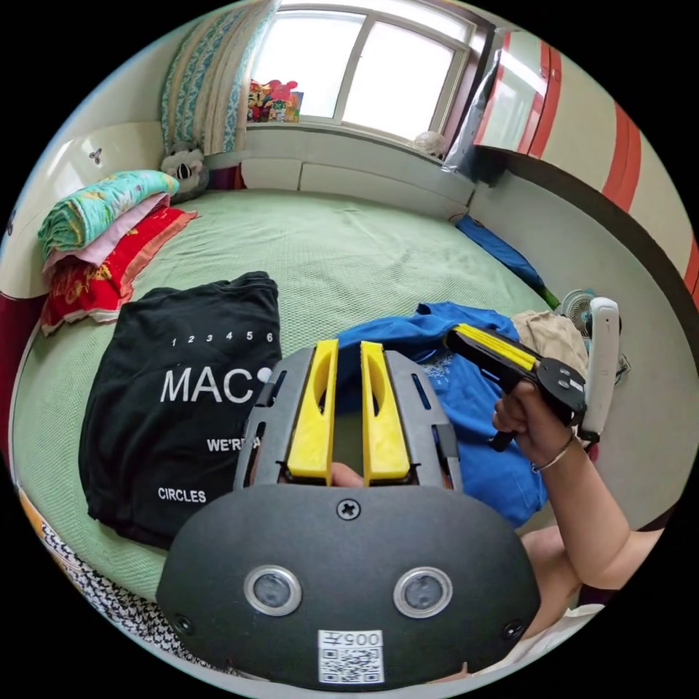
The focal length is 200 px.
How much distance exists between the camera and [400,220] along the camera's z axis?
44.14 inches

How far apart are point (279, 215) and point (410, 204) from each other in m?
1.230

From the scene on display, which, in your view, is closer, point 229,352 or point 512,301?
point 229,352

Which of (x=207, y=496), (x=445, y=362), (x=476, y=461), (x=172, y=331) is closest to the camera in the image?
(x=207, y=496)

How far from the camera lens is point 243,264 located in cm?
50.2

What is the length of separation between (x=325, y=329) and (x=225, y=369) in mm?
209

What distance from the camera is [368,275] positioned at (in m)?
0.574

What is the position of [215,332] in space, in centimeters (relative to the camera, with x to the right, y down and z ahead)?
(-20.8, -3.5, 27.0)

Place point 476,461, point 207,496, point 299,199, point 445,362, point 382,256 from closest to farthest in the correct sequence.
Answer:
point 207,496 < point 476,461 < point 445,362 < point 382,256 < point 299,199

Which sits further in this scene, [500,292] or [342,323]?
[500,292]

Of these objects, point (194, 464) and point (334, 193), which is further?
point (334, 193)

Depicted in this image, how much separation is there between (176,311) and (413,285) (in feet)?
1.996

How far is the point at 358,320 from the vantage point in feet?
1.461

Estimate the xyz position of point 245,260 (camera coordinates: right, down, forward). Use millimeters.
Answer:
(-316, -279, 517)

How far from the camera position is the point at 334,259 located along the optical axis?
597 millimetres

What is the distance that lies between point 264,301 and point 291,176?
4.847ft

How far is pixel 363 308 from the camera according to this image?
0.472 metres

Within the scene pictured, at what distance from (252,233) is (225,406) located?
0.698 meters

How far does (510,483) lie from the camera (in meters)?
0.280

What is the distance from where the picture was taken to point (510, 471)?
29.6cm

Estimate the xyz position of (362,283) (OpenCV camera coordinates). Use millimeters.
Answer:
(28, -196, 541)

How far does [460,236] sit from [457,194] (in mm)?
596

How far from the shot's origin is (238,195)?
3.215 ft
